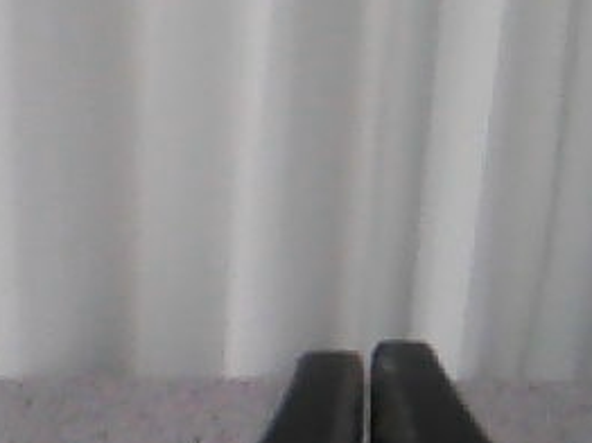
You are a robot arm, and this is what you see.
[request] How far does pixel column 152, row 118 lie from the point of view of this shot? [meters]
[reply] 0.690
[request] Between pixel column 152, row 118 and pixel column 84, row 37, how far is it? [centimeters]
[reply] 6.8
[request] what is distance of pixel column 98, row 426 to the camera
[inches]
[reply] 25.9
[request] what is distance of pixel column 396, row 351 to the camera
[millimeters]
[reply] 117
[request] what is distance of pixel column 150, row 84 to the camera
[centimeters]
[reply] 68.0
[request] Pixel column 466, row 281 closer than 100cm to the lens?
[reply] yes
